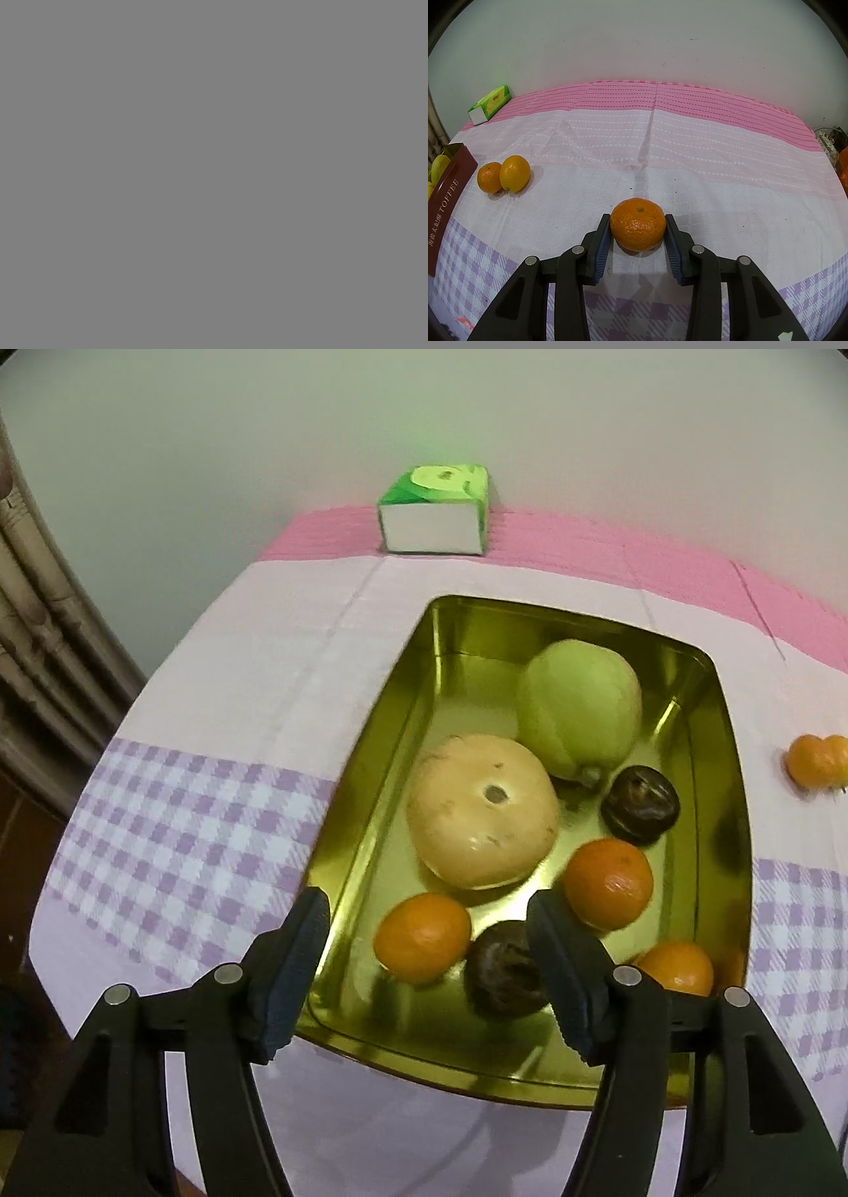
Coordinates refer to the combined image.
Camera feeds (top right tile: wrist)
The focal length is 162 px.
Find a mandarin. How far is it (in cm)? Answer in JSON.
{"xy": [638, 224], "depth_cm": 9.4}
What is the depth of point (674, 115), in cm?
23.1
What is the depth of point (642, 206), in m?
0.104
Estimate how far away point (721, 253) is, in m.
0.106
